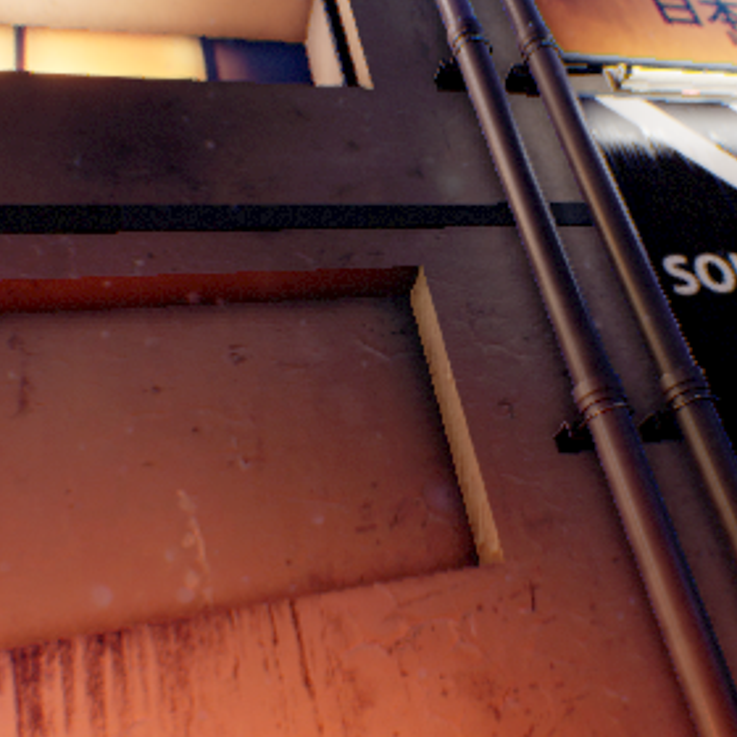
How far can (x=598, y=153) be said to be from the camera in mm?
4766

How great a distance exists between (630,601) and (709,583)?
0.45 meters

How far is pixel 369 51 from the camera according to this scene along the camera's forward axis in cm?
533

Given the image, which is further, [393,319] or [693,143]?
[693,143]

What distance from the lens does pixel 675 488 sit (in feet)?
13.7

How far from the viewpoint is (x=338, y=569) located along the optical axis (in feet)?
12.9

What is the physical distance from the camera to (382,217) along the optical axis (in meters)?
4.66

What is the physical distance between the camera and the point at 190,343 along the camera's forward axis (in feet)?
14.3

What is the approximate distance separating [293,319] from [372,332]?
0.43 metres

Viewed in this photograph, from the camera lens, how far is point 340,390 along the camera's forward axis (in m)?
4.39

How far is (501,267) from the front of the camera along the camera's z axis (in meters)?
4.66

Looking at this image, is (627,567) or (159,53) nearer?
(627,567)

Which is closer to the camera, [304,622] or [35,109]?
[304,622]

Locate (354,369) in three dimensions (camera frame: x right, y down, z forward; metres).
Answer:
(-0.06, 0.00, 4.46)

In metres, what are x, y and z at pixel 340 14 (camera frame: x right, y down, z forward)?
(-0.17, -2.46, 5.73)

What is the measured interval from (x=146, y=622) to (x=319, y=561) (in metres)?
0.77

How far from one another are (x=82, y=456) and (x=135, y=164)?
5.10 ft

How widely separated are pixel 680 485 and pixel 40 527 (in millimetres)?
2991

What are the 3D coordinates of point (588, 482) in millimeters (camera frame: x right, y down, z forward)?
(1092, 553, 4084)

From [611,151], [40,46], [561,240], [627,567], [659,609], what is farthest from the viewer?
[40,46]

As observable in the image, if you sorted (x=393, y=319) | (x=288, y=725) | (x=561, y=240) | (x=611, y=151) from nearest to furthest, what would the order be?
(x=288, y=725) → (x=561, y=240) → (x=393, y=319) → (x=611, y=151)

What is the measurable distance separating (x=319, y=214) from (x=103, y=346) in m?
1.29

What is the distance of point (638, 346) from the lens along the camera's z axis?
15.0ft
